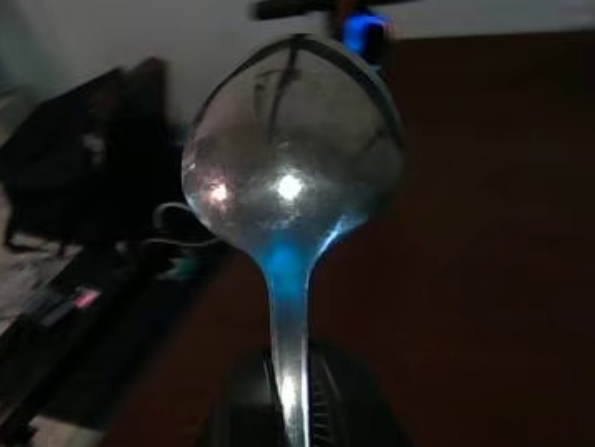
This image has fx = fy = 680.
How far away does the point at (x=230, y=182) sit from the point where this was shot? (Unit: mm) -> 115 millimeters
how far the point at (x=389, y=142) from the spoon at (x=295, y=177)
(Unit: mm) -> 20 millimeters
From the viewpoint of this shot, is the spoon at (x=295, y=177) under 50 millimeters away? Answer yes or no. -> No
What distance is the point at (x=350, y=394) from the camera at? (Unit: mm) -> 87 millimeters
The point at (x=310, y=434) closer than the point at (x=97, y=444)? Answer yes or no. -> Yes
